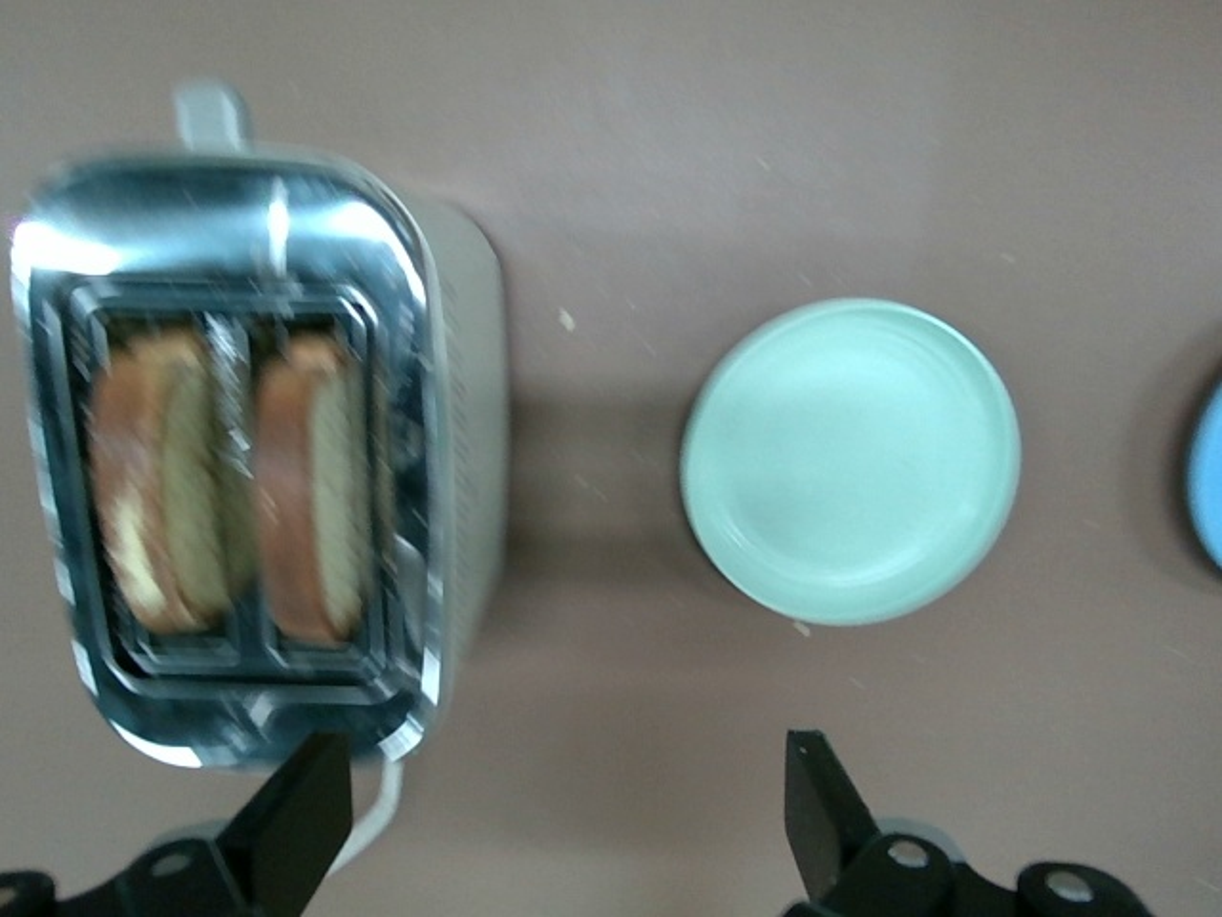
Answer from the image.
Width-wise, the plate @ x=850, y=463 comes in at 0.20 m.
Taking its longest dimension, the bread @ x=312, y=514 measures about 0.11 m.
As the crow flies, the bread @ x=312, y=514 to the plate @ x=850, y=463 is 0.33 m.
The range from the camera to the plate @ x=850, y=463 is 0.46 m.
